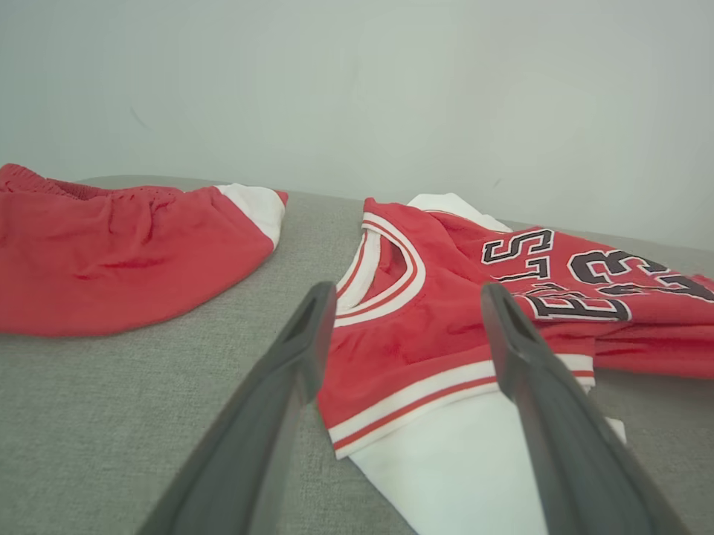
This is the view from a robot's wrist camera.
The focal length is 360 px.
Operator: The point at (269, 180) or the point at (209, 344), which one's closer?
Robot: The point at (209, 344)
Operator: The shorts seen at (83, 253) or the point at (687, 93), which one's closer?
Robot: The shorts seen at (83, 253)
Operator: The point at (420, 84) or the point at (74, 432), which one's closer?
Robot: The point at (74, 432)
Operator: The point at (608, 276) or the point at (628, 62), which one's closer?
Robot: The point at (608, 276)
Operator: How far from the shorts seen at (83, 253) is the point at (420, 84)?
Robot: Approx. 493 millimetres
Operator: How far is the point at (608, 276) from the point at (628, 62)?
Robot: Approx. 475 millimetres
